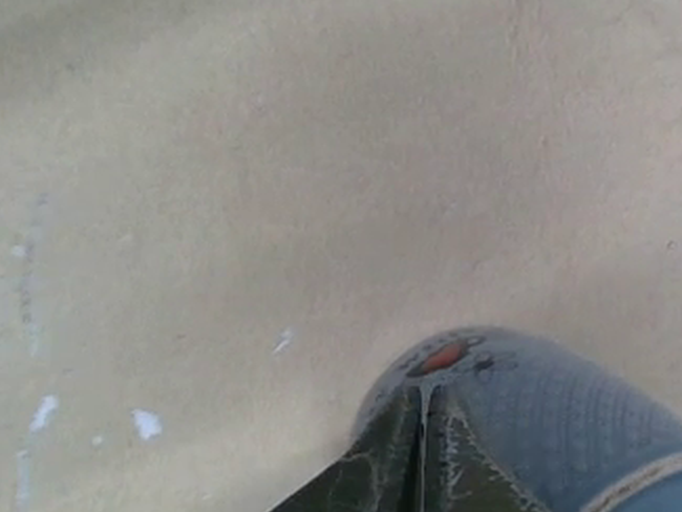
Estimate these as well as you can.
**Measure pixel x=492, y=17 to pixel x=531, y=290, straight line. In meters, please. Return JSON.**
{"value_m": 0.075}

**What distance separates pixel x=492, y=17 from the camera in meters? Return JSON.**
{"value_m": 0.218}

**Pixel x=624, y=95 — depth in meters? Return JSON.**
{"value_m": 0.227}

